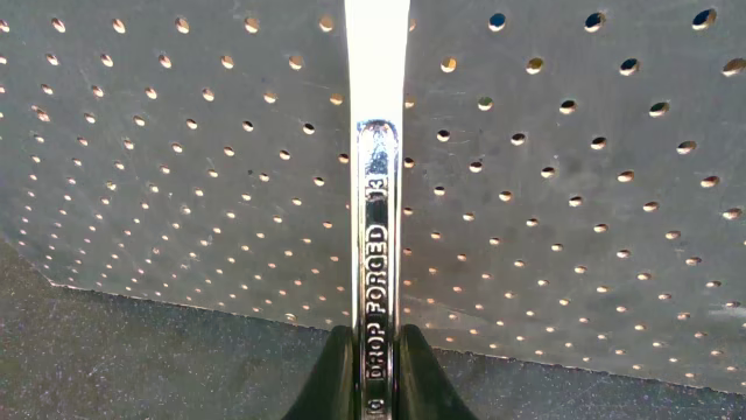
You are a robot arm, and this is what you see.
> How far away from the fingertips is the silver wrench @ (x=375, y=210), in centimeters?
Around 3.8 centimeters
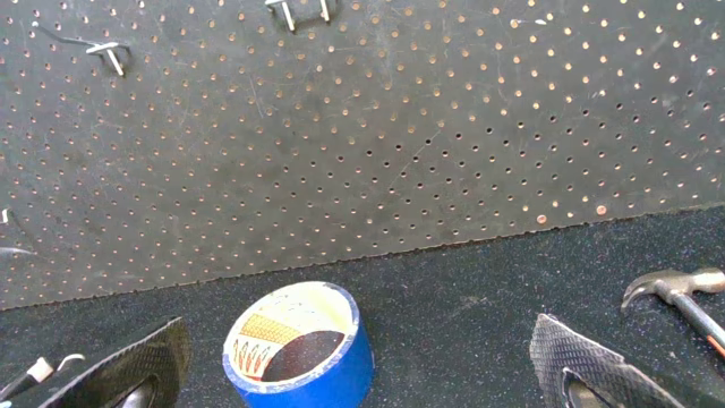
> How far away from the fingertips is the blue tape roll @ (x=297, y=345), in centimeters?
Around 21.5 centimeters
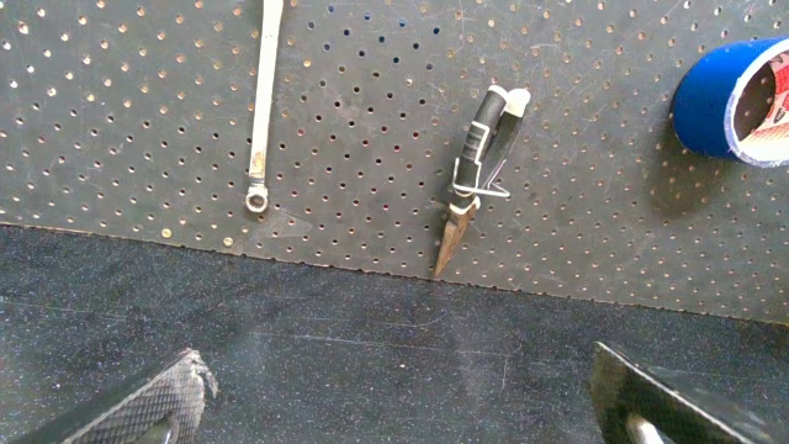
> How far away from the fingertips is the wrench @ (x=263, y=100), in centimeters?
Around 26.8 centimeters
